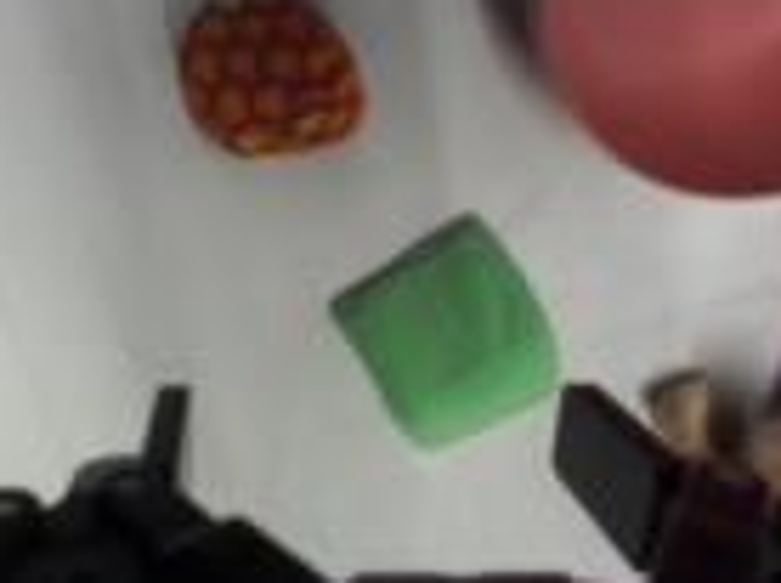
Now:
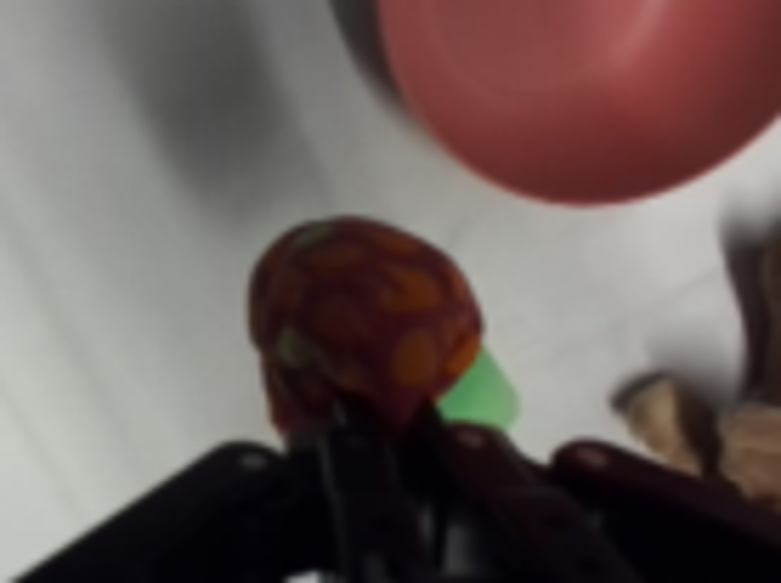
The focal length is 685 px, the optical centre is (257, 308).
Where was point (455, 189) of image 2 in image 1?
[549, 154]
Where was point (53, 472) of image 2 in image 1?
[86, 368]
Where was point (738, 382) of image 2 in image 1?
[769, 392]
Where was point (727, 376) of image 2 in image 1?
[760, 385]
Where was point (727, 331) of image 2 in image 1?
[772, 342]
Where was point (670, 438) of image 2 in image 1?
[695, 437]
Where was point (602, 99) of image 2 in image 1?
[723, 88]
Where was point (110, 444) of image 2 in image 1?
[148, 349]
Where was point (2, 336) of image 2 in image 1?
[60, 223]
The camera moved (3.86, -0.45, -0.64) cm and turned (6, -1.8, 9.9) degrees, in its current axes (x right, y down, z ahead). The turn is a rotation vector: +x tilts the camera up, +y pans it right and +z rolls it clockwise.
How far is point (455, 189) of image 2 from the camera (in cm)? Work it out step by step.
Same point in image 1: (549, 154)
Lens distortion: small
Without the rotation = (549, 154) rotated by (-6, 1.8, -9.9) degrees = (543, 177)
Shift in x = 543 - 455 = 88 px
Pixels from centre = 543 - 257 = 286 px
Depth = (focal length * move right - pixels from centre * move ahead) / shift = (685 * 3.86 - 286 * (-0.64)) / 88 = (2644.1 - (-183.04)) / 88 = 2827.14 / 88 = 32.1 cm
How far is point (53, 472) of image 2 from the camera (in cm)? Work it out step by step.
Same point in image 1: (86, 368)
Lens distortion: small
Without the rotation = (86, 368) rotated by (-6, 1.8, -9.9) degrees = (125, 467)
Shift in x = 125 - 53 = 72 px
Pixels from centre = 125 - 257 = -132 px
Depth = (focal length * move right - pixels from centre * move ahead) / shift = (685 * 3.86 - (-132) * (-0.64)) / 72 = (2644.1 - 84.48) / 72 = 2559.62 / 72 = 35.6 cm
